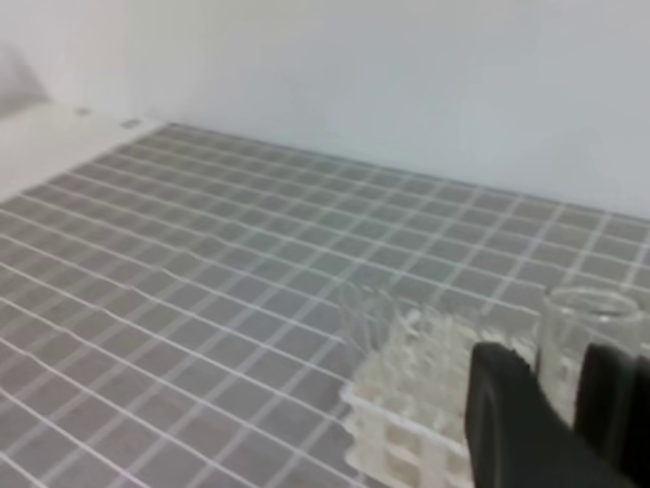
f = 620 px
Q: What's the range from the camera to the point at (383, 86)? Spell it out.
A: Seven hundred seventy-two millimetres
Q: How far away does the point at (631, 208) sit from the point where this was shot? Spell it out.
A: Six hundred seventy-five millimetres
Q: which is nearer, the point at (247, 223) or the point at (644, 103)
A: The point at (644, 103)
Q: Estimate the distance between the camera and the point at (143, 271). Spell it out.
A: Six hundred fifty-three millimetres
Q: camera to the point at (579, 123) distance pls
Spell it out.
A: Six hundred sixty millimetres
Q: In this picture, how far from the camera is the point at (85, 139)? Spell it out.
A: Nine hundred ninety-one millimetres
Q: Between the point at (579, 123) and the point at (143, 271), what's the distance? Spell it out.
A: Four hundred eighty-seven millimetres
Q: what's the real distance the point at (85, 139) to the point at (644, 103)
Spell it out.
A: Seven hundred eighty-seven millimetres
